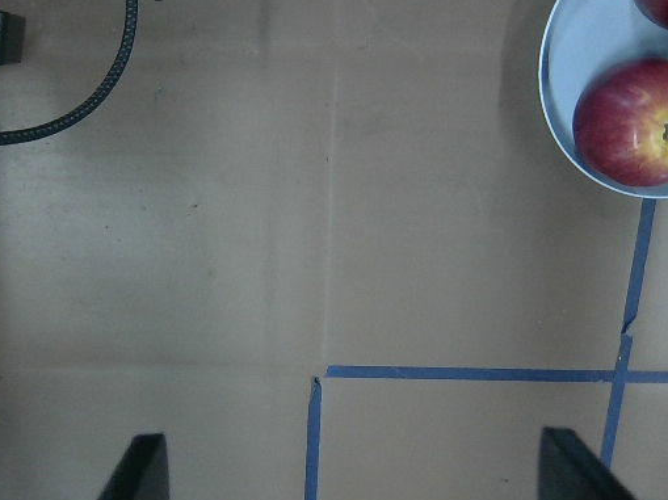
The distance from the camera to the surface at (599, 150) is 0.390m.
The 3D distance between the surface at (201, 323) and the surface at (278, 164) comes to 0.134m.
The depth of the surface at (34, 326) is 0.449m.
The surface at (404, 63) lies at roughly 0.414m from the camera.
From the camera's viewpoint, the closer of the surface at (545, 465) and the surface at (650, 43) is the surface at (545, 465).
